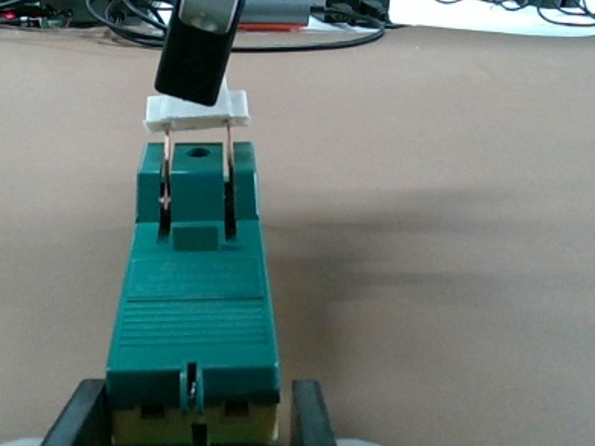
<question>What's the distance from my viewpoint to the spot at pixel (283, 235)? Report lengths in meters.</question>
<answer>0.258 m</answer>
<question>Depth reading at the load switch at (194, 318)? Report lengths in meters.</question>
<answer>0.158 m</answer>
<question>Let me check the distance from the spot at pixel (343, 8) to the load switch at (194, 318). Report lengths in meters.</question>
<answer>0.613 m</answer>
